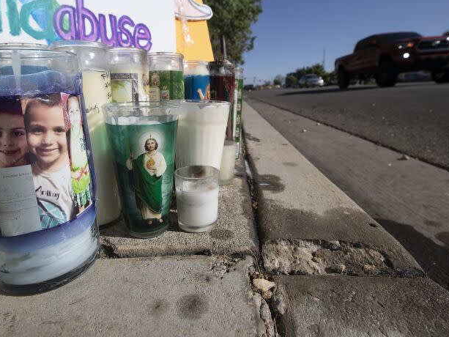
Confirm or deny: the candle in glass jar at pixel (197, 198) is wider than 7 cm. True or false? Answer: false
How long do you think the small clear glass cup at pixel (144, 161) is? Answer: That's around 13 cm.
distance from camera to the white wax candle at pixel (101, 144)? Answer: Around 36 cm.
Tell me the distance between the small clear glass cup at pixel (144, 161) and the glass votive candle at pixel (29, 163). Answer: Approximately 10 cm.
